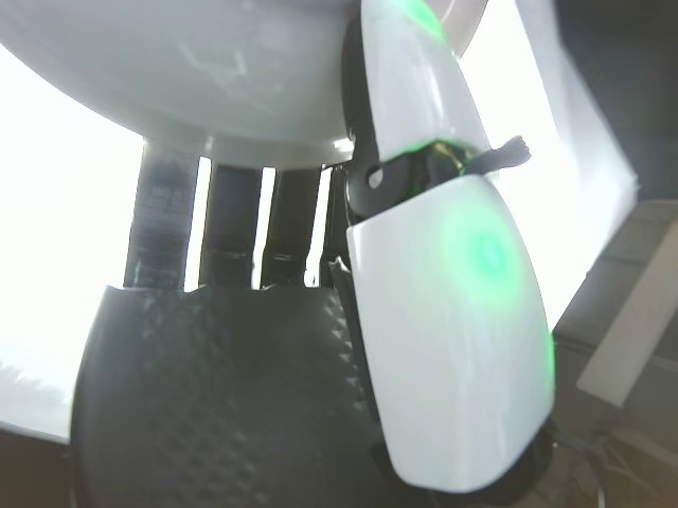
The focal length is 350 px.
The depth of the surface at (583,424) is 1.3 m.
